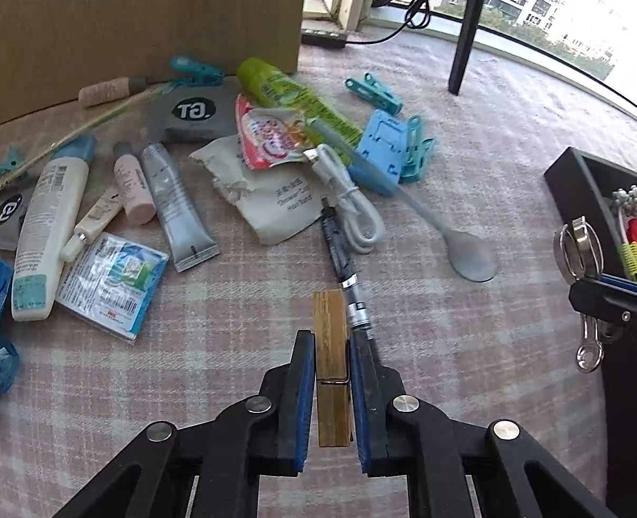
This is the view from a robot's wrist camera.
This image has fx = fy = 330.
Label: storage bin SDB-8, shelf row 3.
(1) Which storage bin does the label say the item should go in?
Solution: The label says it should go in storage bin SDB-8.
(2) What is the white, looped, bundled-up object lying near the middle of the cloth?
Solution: It is a bundled white cable.
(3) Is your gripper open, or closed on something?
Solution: My gripper is closed on something.
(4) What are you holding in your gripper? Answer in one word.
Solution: Clothespin
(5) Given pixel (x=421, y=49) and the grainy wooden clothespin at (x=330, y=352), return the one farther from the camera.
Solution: Pixel (x=421, y=49)
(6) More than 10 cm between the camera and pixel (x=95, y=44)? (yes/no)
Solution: Yes
